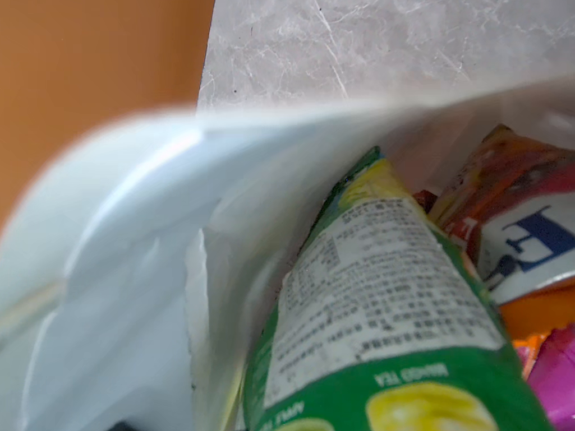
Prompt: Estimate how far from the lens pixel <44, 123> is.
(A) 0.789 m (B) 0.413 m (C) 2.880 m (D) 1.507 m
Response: B

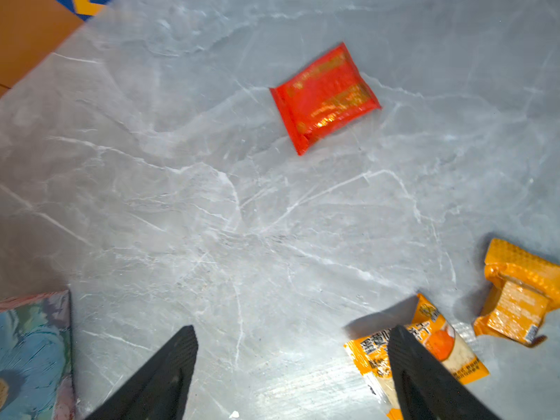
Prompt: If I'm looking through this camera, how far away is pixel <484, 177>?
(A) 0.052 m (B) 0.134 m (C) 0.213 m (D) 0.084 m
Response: C

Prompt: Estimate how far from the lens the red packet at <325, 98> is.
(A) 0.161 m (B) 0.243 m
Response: B

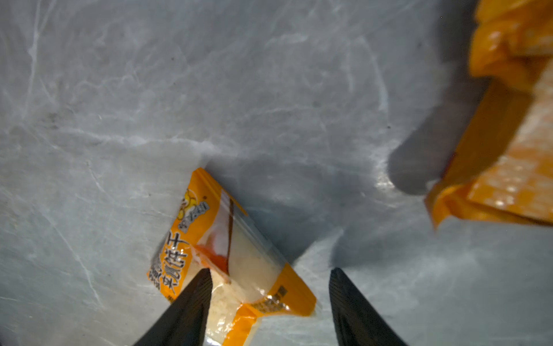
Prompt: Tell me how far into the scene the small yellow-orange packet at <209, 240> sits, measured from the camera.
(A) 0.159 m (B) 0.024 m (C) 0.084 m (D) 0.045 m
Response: C

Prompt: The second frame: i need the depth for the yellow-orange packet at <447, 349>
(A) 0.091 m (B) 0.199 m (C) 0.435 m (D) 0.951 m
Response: B

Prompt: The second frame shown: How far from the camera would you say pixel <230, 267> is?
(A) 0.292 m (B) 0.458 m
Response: A

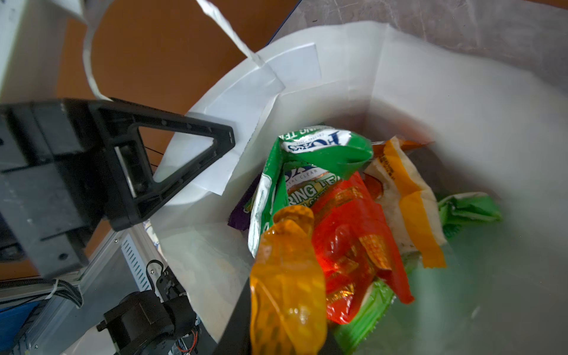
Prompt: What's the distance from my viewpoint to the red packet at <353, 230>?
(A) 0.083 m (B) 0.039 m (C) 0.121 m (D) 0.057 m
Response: C

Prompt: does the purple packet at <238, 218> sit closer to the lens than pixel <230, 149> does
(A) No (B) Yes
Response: A

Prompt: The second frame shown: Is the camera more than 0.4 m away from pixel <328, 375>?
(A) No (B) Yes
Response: A

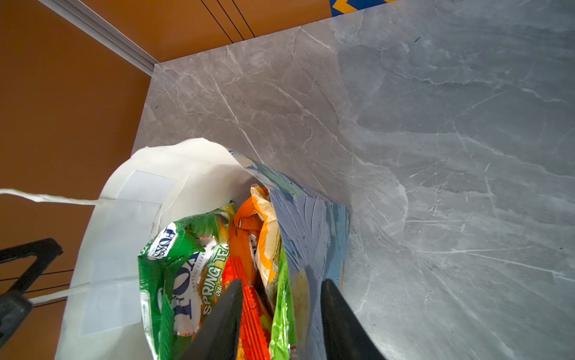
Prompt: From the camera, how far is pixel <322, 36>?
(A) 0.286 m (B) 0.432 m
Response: B

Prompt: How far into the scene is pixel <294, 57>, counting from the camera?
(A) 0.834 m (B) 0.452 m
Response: B

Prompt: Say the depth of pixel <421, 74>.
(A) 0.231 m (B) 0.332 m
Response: B

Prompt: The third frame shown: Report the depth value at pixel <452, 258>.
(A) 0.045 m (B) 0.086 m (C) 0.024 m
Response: B

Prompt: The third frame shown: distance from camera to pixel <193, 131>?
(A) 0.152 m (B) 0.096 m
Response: B

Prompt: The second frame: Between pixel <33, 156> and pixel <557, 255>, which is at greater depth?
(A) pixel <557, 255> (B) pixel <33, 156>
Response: B

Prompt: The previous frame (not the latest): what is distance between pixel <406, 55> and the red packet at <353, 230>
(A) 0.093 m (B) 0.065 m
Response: A

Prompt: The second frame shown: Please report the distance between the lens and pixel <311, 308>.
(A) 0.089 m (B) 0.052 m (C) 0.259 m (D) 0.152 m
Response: C

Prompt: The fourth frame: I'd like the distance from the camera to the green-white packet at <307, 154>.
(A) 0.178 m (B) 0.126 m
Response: B

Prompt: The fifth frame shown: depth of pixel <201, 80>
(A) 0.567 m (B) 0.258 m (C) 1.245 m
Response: A

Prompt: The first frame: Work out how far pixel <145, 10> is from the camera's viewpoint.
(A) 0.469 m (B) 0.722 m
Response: A

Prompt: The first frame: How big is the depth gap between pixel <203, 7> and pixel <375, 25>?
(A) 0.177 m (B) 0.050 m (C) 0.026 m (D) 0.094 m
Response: A

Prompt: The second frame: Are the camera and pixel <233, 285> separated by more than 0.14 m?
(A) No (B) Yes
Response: B

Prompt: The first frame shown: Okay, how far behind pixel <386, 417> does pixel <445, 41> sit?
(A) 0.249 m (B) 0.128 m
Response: A

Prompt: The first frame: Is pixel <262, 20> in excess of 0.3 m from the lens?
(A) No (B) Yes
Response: B

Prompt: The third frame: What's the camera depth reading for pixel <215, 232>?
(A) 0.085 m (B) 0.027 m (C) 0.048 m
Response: A

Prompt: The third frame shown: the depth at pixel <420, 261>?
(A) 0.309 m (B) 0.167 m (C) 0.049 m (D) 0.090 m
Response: D

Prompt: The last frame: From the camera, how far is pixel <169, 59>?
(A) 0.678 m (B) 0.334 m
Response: A

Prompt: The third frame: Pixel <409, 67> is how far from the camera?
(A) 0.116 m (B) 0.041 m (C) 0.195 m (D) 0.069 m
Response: D

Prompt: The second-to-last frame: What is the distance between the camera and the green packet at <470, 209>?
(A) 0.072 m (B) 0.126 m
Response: B

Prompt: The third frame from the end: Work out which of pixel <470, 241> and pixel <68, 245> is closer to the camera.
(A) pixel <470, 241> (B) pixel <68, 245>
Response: A

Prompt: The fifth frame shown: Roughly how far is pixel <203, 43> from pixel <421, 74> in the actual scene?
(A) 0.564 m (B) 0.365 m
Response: A

